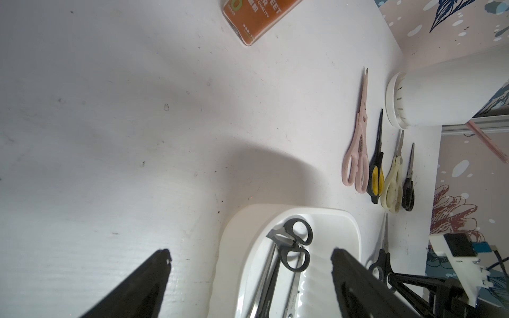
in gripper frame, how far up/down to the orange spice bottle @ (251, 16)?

The up/down offset of the orange spice bottle @ (251, 16) from the tool axis, in gripper coordinates, is 4.7 inches up.

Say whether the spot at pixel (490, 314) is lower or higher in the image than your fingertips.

In the image, the spot at pixel (490, 314) appears lower than the fingertips.

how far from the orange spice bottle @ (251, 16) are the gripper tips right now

Right now, the orange spice bottle @ (251, 16) is 7.1 inches from the gripper tips.

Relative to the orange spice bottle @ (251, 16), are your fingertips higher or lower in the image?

In the image, the fingertips appear lower than the orange spice bottle @ (251, 16).

